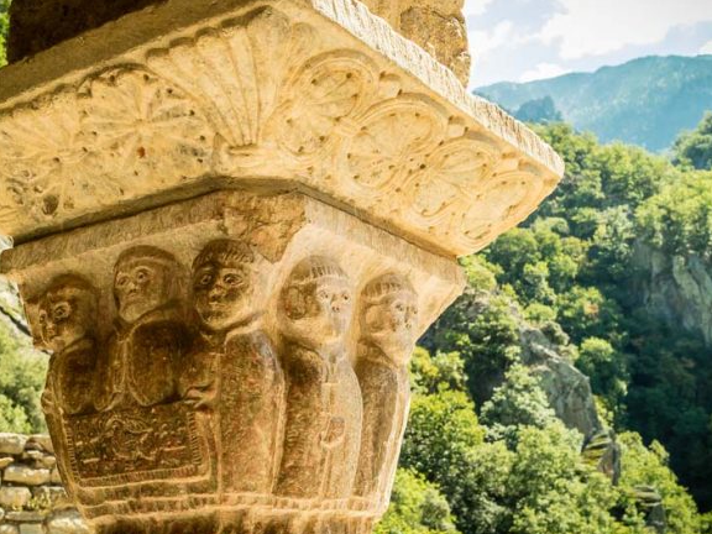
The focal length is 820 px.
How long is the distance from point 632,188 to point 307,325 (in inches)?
1637

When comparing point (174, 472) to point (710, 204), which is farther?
point (710, 204)

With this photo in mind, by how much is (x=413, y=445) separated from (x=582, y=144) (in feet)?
92.7

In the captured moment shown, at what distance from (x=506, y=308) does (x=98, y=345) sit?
2615cm

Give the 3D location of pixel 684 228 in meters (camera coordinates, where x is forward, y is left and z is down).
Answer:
(33.38, -13.12, -1.56)

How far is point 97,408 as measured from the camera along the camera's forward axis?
4.41ft

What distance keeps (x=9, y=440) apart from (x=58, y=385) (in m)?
4.03

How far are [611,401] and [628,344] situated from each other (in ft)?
12.4

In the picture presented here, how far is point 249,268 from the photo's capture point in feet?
4.15

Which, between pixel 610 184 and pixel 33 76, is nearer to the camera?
pixel 33 76

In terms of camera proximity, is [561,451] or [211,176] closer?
[211,176]

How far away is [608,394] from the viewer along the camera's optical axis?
3163cm

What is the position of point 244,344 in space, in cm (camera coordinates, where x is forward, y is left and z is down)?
(126, 17, 12)

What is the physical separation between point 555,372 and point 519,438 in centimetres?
578

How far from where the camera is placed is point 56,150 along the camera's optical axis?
4.31 feet

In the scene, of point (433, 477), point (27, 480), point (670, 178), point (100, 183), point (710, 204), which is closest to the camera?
point (100, 183)

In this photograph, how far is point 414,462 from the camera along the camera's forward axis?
59.8 feet

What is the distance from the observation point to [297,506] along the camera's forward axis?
4.18ft

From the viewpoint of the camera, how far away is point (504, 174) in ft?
5.05

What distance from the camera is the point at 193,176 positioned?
126 centimetres

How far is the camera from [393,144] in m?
1.32

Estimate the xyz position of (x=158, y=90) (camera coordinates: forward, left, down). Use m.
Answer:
(1.16, 0.28, -0.25)

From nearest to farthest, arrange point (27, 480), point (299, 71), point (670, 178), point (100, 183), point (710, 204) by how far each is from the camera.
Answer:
point (299, 71)
point (100, 183)
point (27, 480)
point (710, 204)
point (670, 178)
